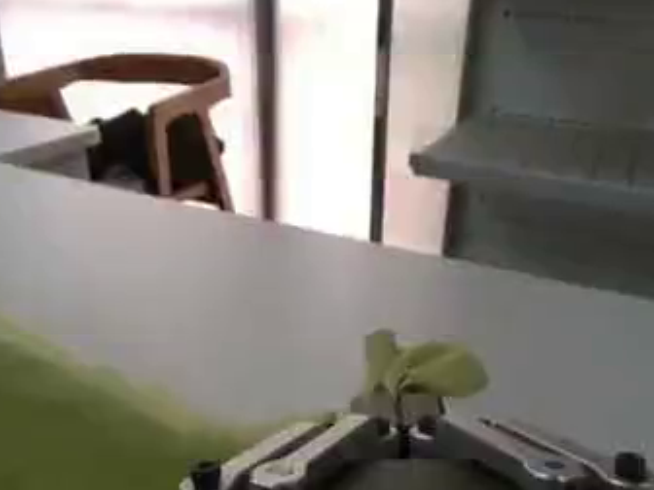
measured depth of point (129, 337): 0.4 metres
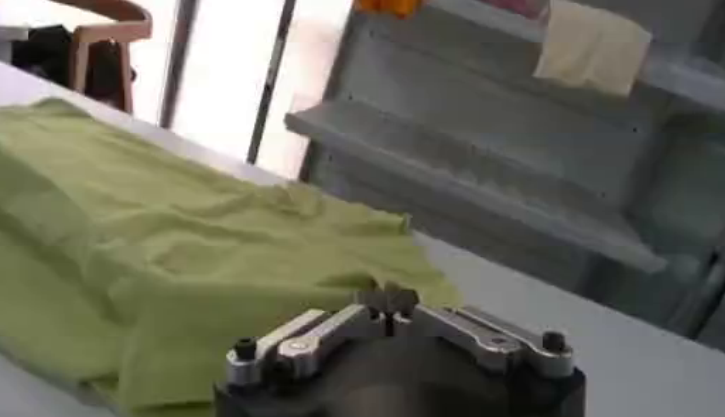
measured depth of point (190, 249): 0.4 metres
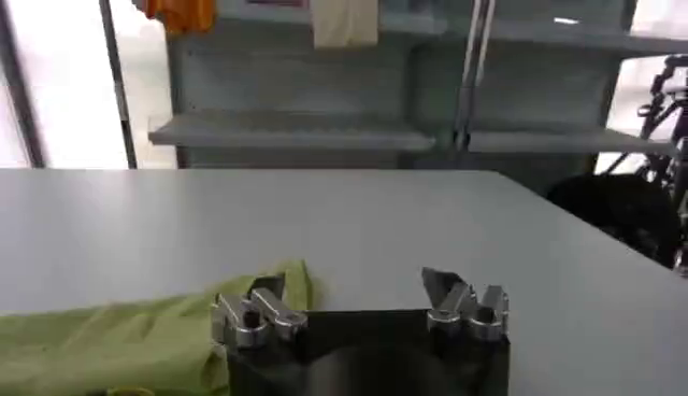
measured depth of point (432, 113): 1.5 metres
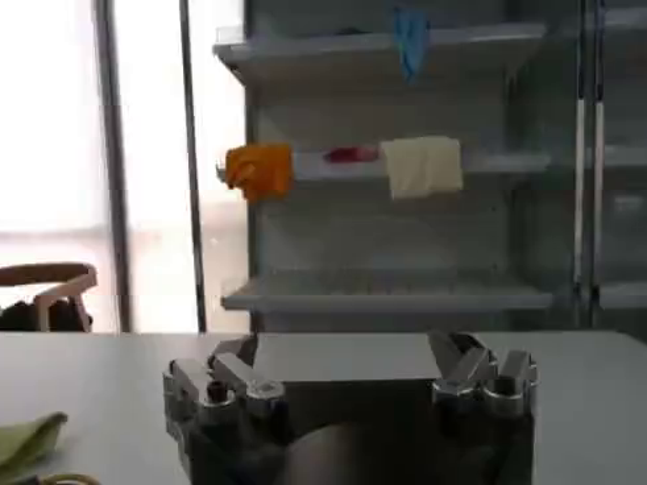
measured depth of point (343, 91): 1.5 metres
